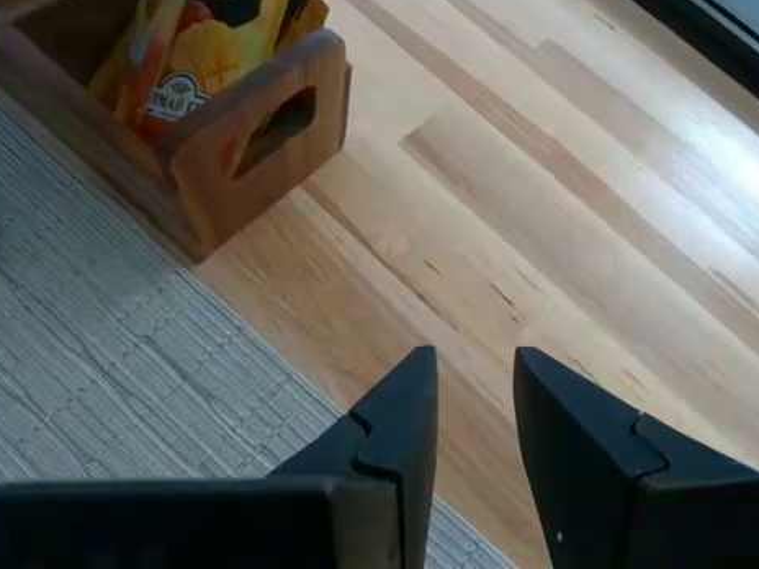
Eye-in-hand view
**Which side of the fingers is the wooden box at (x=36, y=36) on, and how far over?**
Left 143 mm.

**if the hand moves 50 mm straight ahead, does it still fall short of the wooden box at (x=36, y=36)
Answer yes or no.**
Yes.

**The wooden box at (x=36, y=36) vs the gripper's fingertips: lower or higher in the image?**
Higher.

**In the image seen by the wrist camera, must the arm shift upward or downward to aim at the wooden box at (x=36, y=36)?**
Up.

